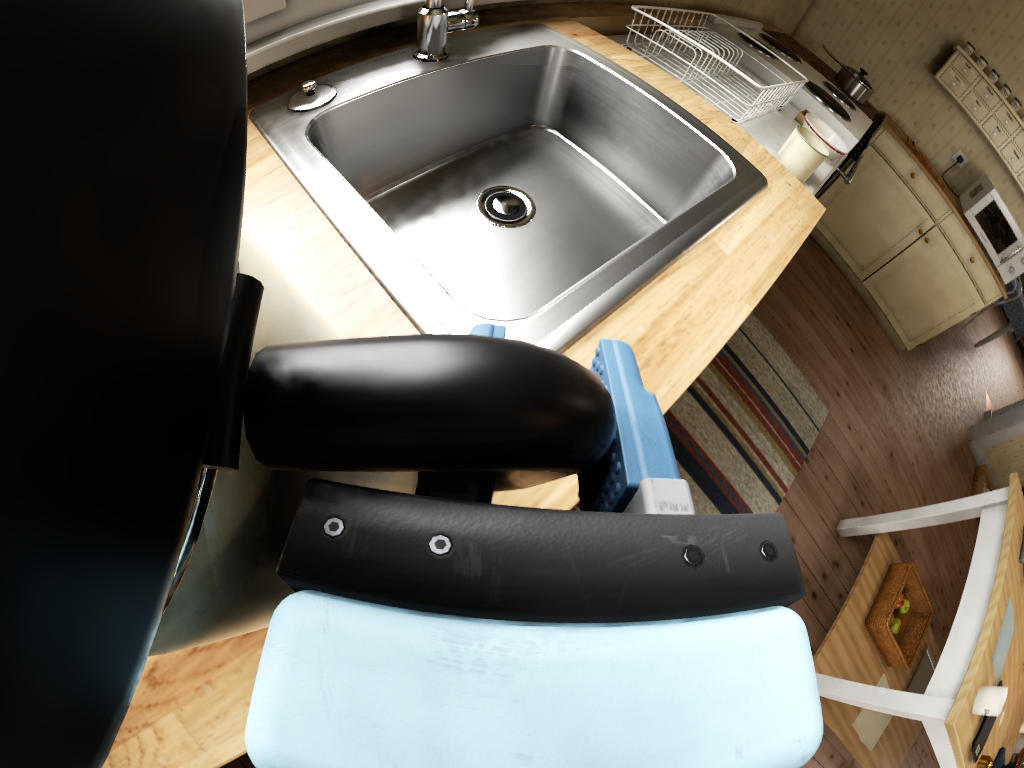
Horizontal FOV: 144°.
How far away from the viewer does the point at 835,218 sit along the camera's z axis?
64.99 inches

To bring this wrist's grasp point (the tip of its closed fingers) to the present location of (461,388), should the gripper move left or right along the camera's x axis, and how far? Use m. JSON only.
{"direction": "left", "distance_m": 0.018}

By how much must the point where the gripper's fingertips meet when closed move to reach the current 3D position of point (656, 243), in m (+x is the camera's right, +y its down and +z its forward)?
(0.132, -0.136, 0.236)

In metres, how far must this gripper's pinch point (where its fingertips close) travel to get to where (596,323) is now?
0.21

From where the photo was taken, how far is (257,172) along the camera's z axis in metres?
0.34

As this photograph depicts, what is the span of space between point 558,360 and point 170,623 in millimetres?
87

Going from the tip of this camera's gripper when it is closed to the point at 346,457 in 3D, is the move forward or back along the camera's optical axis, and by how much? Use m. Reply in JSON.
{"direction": "back", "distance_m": 0.070}

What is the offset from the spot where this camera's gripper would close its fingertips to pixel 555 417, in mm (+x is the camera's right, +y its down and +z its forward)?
(-3, 7, -65)

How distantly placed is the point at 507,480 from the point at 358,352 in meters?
0.13

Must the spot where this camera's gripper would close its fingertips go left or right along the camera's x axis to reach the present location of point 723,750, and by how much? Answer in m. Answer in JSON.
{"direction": "right", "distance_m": 0.021}

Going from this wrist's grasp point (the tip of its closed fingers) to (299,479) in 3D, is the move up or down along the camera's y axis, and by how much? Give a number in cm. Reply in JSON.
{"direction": "down", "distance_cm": 2.2}

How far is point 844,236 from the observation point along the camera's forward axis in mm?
1664

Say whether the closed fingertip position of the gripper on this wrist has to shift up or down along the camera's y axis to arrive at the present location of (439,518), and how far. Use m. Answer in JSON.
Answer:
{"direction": "down", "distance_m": 0.024}

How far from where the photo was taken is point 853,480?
53.81 inches

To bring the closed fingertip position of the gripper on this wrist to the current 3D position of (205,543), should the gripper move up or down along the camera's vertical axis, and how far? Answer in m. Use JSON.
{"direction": "down", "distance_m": 0.028}

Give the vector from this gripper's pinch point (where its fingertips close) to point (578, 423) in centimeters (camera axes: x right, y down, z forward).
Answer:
(0.1, 0.9, -6.1)

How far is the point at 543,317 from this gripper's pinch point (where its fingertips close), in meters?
0.19

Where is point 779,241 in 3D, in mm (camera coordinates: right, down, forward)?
(339, -181, 416)

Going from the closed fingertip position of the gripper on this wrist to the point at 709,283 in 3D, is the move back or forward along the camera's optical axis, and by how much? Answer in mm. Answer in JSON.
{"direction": "forward", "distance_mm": 234}
